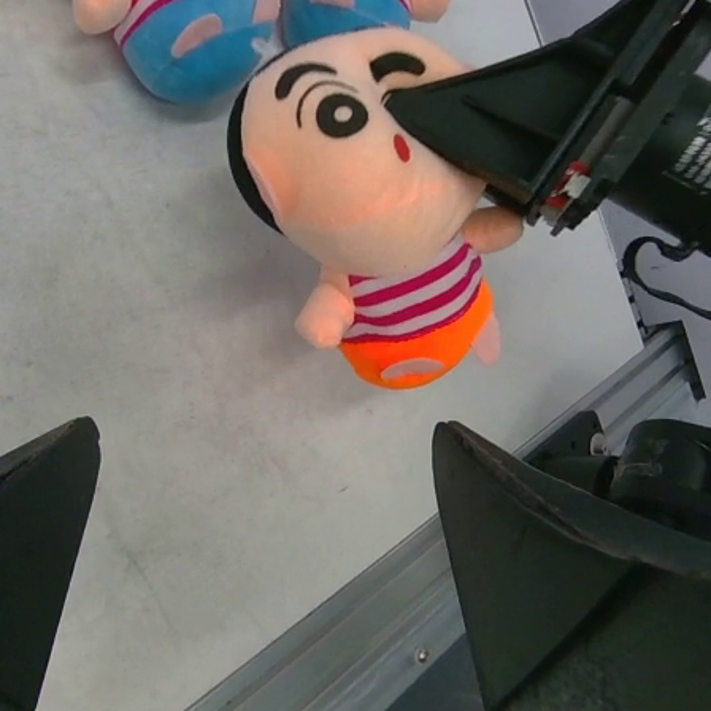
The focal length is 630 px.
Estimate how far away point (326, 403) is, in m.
0.418
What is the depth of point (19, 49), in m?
0.337
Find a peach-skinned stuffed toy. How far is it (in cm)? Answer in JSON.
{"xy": [392, 222], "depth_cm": 26.6}
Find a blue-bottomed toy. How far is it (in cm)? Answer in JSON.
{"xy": [191, 32], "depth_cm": 31.7}
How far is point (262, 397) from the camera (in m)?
0.391
